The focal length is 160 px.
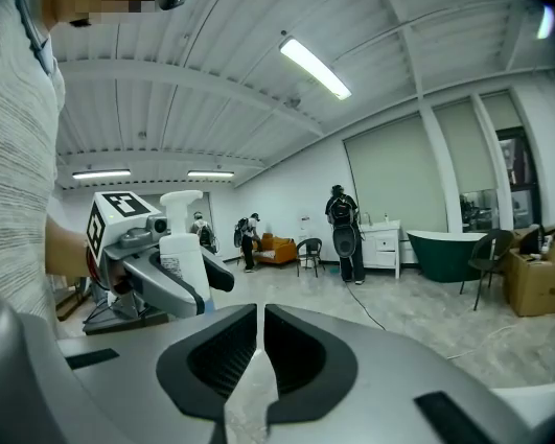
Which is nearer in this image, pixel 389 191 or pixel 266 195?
pixel 389 191

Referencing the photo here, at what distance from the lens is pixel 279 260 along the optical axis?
3.60 metres

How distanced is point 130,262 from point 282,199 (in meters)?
4.06

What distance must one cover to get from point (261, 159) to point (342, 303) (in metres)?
3.74

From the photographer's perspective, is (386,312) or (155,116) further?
(155,116)

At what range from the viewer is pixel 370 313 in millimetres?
1428

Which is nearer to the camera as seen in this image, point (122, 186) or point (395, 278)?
point (395, 278)

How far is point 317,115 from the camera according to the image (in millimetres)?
2546

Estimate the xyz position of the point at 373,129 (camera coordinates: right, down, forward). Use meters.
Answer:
(1.813, -1.707, 2.520)

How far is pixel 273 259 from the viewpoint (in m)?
3.63

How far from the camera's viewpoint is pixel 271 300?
210.6 centimetres

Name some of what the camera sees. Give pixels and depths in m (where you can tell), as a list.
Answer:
- dark green bathtub [456,244]
- black chair [311,256]: 2.930 m
- white cabinet [380,242]: 2.169 m

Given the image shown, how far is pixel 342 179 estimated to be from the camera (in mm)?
3033

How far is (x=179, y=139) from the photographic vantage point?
229.1 cm

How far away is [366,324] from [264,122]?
3152 mm

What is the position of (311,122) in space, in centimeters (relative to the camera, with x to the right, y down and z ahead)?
(65.7, -179.1, 261.0)

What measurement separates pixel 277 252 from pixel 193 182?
3467mm

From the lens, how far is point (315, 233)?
11.693 feet
